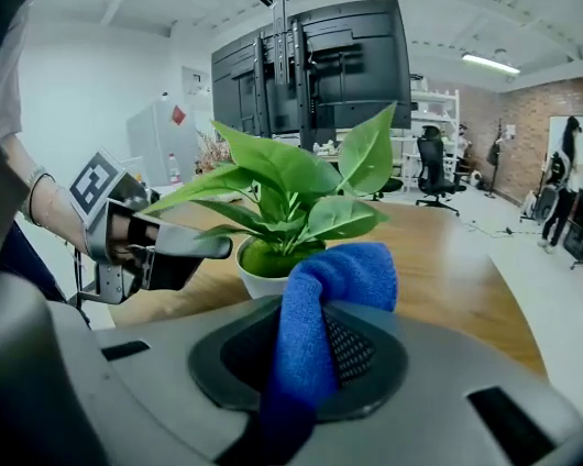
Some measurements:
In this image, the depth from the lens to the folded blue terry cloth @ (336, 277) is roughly 10 centimetres.
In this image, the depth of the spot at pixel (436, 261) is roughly 22 centimetres.
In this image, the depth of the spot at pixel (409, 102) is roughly 46 centimetres.
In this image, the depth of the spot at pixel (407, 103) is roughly 47 centimetres.
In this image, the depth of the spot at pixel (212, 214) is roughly 51 centimetres.
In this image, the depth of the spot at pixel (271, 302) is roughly 10 centimetres.
